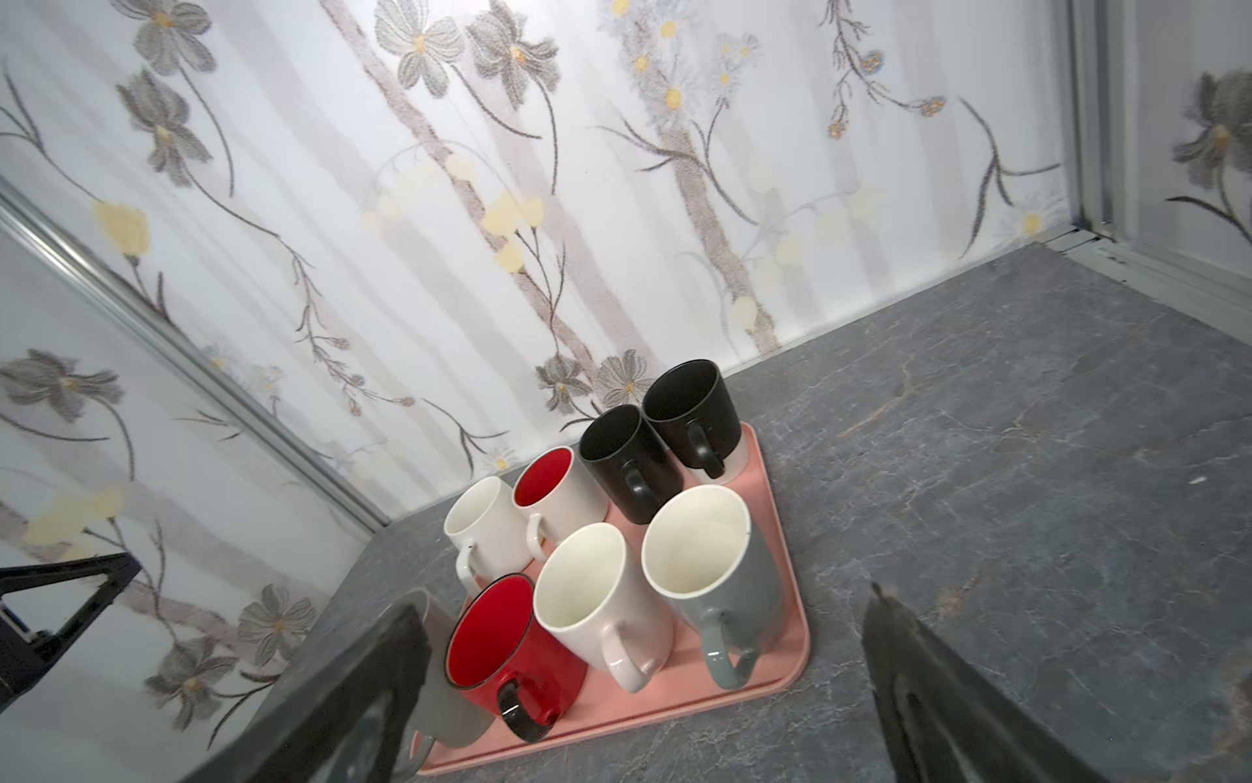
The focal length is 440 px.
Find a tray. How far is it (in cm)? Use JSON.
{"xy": [680, 691], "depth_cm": 33.2}
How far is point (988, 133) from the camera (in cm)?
49.6
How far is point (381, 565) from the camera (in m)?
0.731
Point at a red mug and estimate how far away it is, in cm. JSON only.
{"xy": [510, 667], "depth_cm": 32.6}
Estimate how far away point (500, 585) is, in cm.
39.5
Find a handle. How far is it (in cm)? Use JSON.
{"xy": [715, 466], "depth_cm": 39.2}
